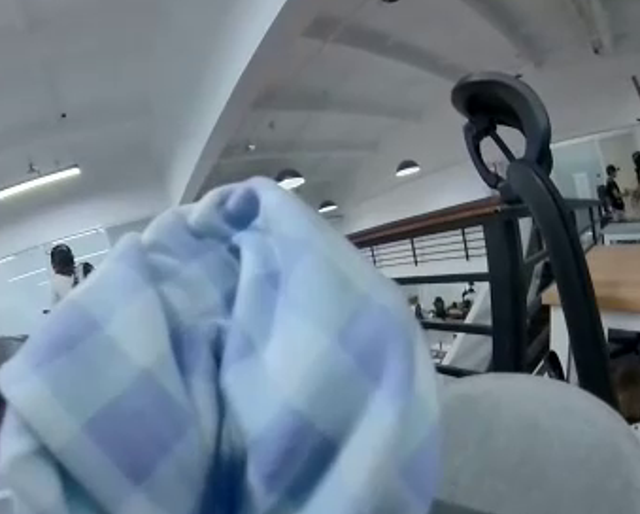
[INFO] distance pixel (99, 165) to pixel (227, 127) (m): 3.0
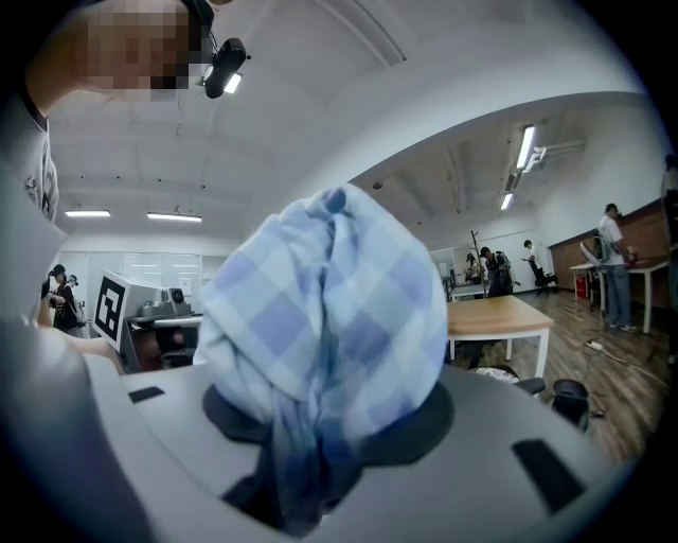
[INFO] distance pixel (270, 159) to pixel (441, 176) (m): 4.0
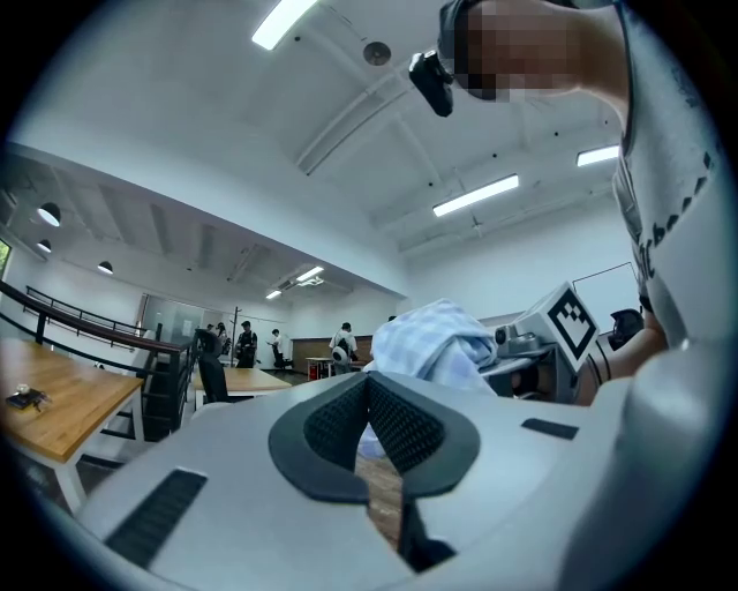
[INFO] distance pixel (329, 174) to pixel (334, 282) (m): 3.0
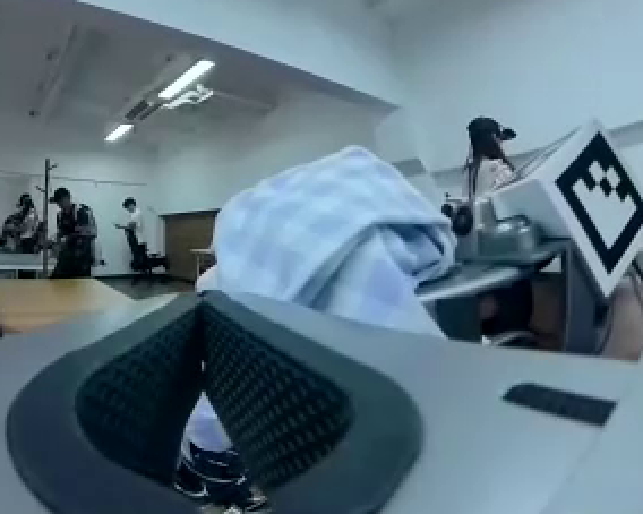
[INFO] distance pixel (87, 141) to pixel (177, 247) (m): 2.5
